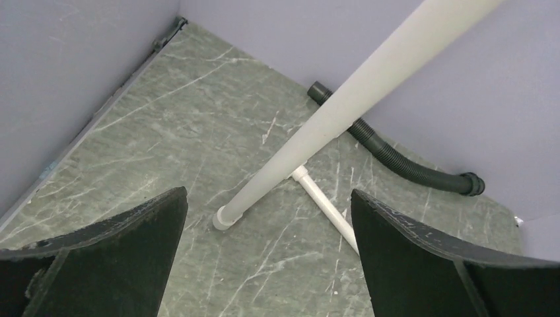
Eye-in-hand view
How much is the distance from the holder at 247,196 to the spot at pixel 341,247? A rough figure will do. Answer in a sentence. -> Taking depth into account, the holder at 247,196 and the spot at pixel 341,247 are 12 inches apart.
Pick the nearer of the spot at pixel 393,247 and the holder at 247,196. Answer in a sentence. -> Weighing the spot at pixel 393,247 against the holder at 247,196 for camera distance, the nearer is the spot at pixel 393,247.
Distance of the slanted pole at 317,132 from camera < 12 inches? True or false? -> True.
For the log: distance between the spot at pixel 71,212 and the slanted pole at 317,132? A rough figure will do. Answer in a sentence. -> Going straight from the spot at pixel 71,212 to the slanted pole at 317,132 covers 16 inches.
